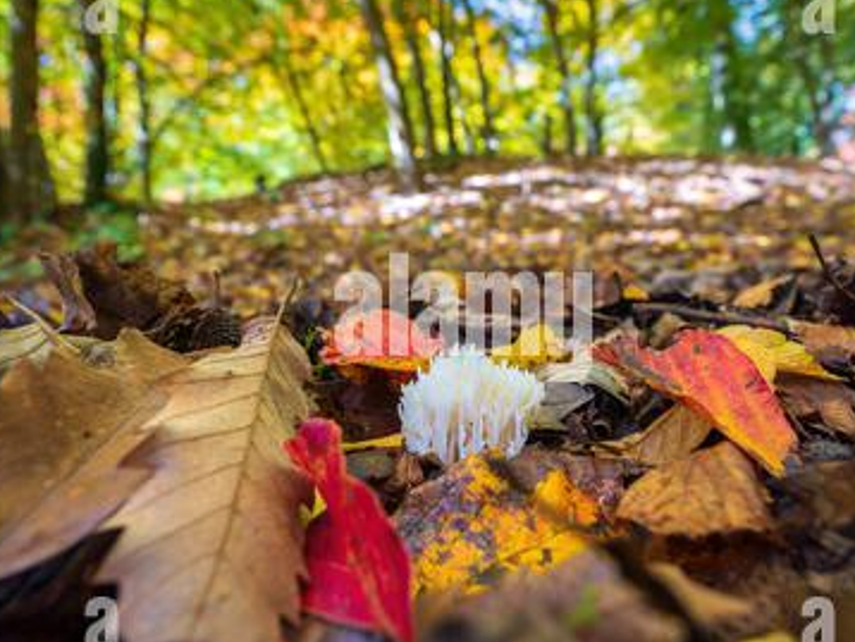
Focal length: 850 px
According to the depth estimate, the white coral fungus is 29.0 centimetres from the camera.
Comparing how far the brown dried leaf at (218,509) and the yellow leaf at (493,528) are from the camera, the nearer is the brown dried leaf.
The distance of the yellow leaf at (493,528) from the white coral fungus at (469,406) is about 5.0 centimetres.
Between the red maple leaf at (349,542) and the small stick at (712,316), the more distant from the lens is the small stick.
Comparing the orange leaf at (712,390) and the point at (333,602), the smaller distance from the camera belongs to the point at (333,602).
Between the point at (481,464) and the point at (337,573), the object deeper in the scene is the point at (481,464).
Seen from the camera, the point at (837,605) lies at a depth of 21.1 centimetres.
